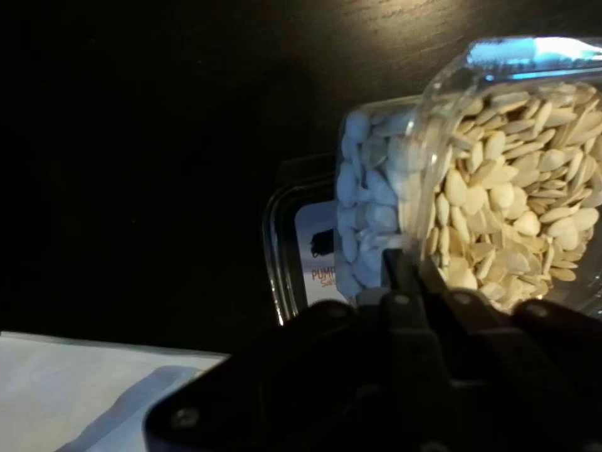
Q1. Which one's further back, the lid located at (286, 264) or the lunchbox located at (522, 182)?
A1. The lid.

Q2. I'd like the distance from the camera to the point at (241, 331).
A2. Around 28.3 centimeters.

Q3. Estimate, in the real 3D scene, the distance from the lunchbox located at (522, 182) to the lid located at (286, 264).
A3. Around 14.9 centimeters.

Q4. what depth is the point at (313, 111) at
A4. Around 26.6 centimeters.

